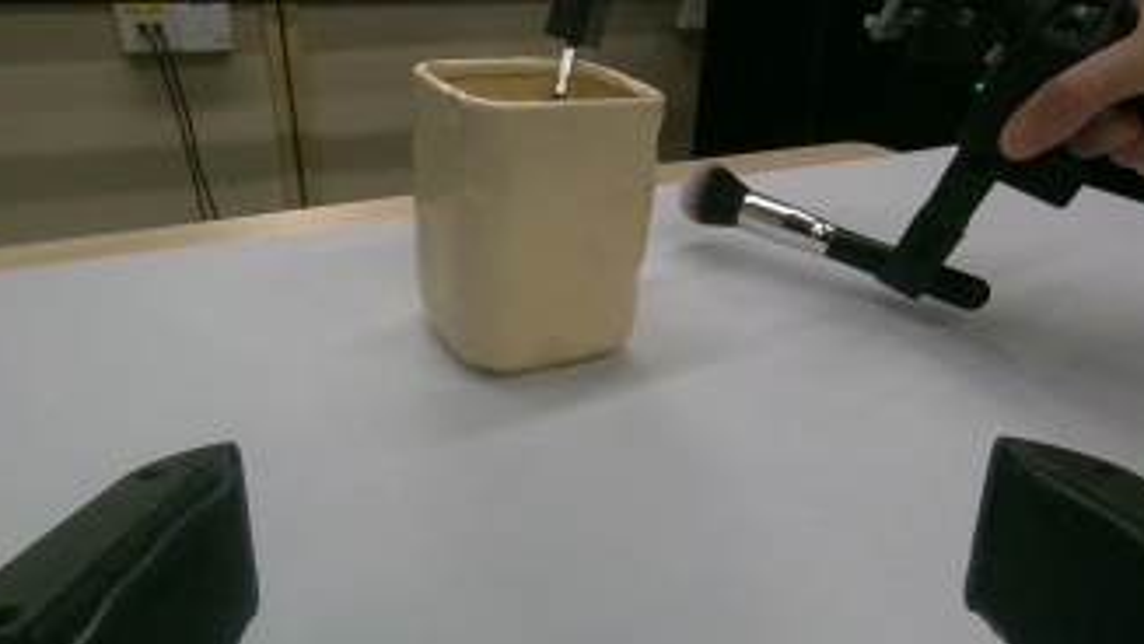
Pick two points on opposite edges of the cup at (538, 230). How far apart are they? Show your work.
Actual size: about 13.3 cm
Edge pixels: (538, 61), (538, 369)
Apparent size = 369 - 61 = 308 px
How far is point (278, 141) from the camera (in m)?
1.42
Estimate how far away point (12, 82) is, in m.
1.16
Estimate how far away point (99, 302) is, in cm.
35.3
